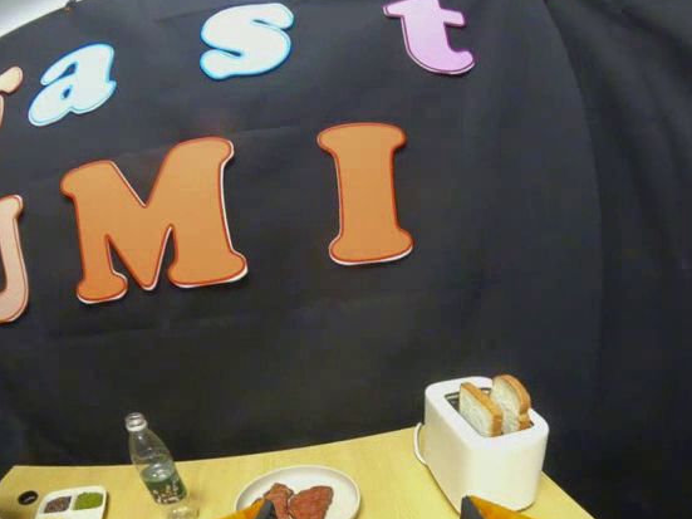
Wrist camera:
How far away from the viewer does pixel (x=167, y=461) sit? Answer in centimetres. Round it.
50 centimetres
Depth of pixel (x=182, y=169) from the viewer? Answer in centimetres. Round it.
70 centimetres
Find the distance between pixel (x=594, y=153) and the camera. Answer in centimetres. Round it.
77 centimetres
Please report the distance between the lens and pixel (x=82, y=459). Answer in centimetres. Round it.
70 centimetres
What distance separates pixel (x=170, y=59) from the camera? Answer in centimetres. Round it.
69 centimetres
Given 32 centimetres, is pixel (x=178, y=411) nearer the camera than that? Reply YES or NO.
NO
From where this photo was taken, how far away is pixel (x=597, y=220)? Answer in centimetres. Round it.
79 centimetres
